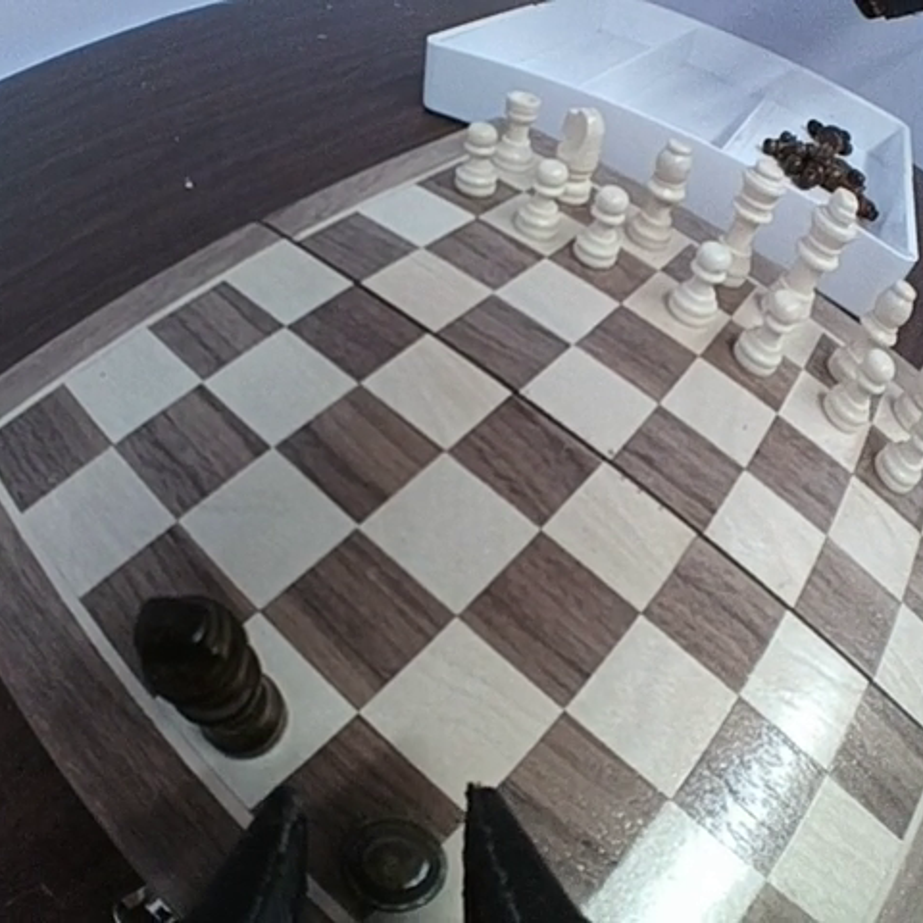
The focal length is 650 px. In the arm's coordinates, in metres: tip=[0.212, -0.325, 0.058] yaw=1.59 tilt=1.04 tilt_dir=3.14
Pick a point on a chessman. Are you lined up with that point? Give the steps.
Chessman: pixel (393, 866)
Spot straight below the gripper: (382, 826)
Offset right in the image: about 0.002 m
Offset up in the image: about -0.008 m
Image right, in the arm's axes = (cos(yaw), sin(yaw)) = (cos(1.59), sin(1.59)) = (-0.019, 1.000)
Image up, in the arm's axes = (-sin(yaw), cos(yaw)) = (-1.000, -0.019)
Move = offset right * image right + offset up * image up = 0.002 * (-0.019, 1.000) + (-0.008) * (-1.000, -0.019) = (0.008, 0.002) m
Goal = tip + move = (0.212, -0.325) + (0.008, 0.002) = (0.220, -0.323) m
Length of the move = sqrt(0.008^2 + 0.002^2) = 0.008 m
Lined up (within 0.02 m)? 0.008 < 0.02, so yes
